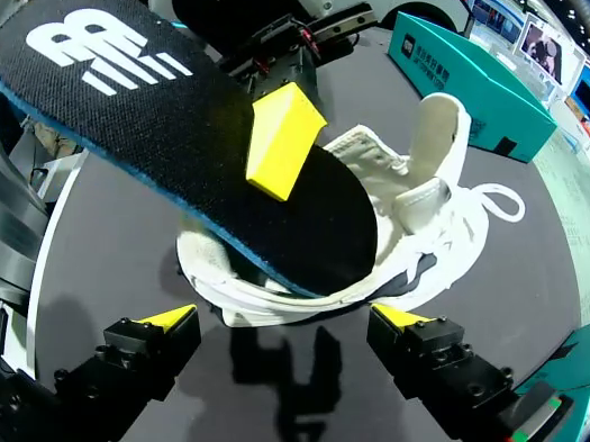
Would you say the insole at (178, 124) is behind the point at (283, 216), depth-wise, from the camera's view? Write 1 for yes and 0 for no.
0

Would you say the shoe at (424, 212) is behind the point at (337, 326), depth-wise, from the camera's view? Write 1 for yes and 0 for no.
0

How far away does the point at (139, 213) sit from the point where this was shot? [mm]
Around 234 mm.

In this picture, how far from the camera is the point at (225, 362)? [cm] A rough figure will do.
The point at (225, 362) sits about 17 cm away.

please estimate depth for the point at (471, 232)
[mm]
It's about 177 mm away.

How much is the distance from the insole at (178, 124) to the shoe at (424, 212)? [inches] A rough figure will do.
4 in

